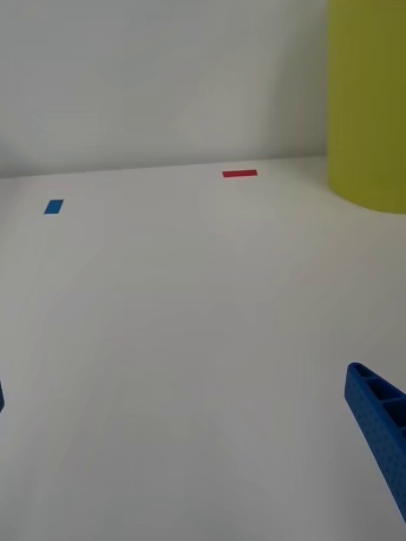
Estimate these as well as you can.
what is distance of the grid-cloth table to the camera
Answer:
I can't see the grid-cloth table here.
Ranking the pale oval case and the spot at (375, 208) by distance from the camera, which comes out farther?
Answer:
I don't see the pale oval case anywhere in the frame.
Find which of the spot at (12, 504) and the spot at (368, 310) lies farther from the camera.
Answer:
Looks like the spot at (368, 310).
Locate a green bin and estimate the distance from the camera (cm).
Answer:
(392, 93), 44.0 cm
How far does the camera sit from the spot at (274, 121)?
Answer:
Around 64.6 cm.
